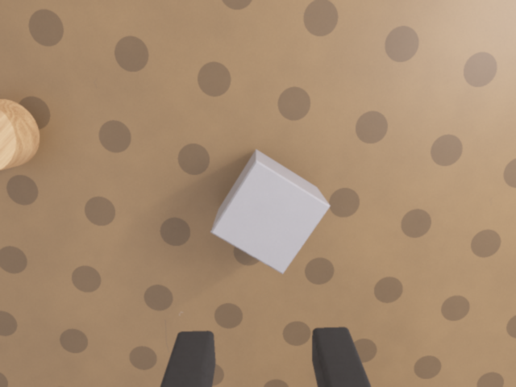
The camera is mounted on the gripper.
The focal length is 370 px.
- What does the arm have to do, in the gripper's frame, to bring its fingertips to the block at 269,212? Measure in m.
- right 0.005 m, then up 0.004 m, then forward 0.106 m
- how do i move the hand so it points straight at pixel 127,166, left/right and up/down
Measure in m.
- left 0.086 m, then up 0.021 m
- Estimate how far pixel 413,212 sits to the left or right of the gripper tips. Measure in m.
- right 0.105 m
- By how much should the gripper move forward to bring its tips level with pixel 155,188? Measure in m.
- 0.154 m
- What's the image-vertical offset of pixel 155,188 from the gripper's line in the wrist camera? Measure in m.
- up 0.006 m
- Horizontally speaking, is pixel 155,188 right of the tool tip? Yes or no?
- no
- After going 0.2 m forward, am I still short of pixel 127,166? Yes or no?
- no
